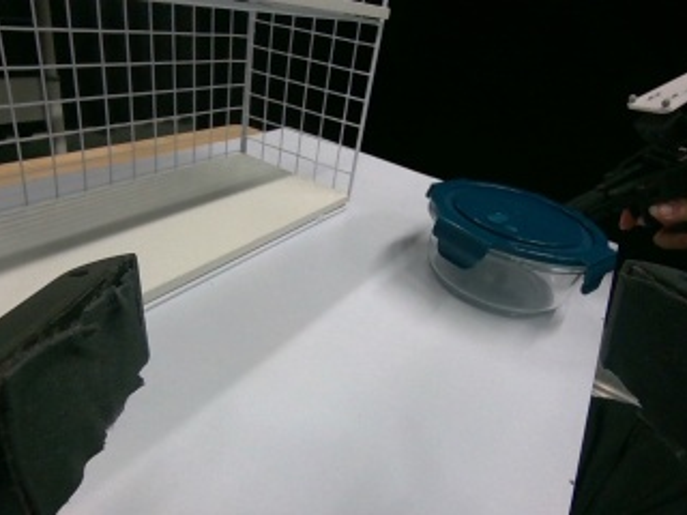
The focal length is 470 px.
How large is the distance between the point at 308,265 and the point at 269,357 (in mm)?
120

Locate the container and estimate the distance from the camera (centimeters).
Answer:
[514, 245], 33.9 centimeters

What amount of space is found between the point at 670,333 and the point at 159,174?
46.9cm

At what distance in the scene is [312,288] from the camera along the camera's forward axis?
366mm

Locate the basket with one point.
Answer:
(142, 110)

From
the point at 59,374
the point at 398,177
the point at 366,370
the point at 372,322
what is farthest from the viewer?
the point at 398,177

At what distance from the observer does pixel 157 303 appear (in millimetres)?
311

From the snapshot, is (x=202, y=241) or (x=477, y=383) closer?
(x=477, y=383)

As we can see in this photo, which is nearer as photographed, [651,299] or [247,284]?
[651,299]

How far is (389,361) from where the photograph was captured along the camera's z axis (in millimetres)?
307

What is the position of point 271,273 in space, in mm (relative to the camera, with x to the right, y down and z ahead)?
(-58, 13, 374)

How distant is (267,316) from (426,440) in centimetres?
13.5

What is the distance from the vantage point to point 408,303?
1.224ft

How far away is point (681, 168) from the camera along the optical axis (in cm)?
41.1

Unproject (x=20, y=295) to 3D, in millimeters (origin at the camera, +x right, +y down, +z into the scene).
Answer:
(-195, 23, 274)

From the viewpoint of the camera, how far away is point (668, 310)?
0.248 ft

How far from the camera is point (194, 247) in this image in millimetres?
359

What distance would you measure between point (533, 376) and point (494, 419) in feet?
0.198

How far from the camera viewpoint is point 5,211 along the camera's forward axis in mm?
352
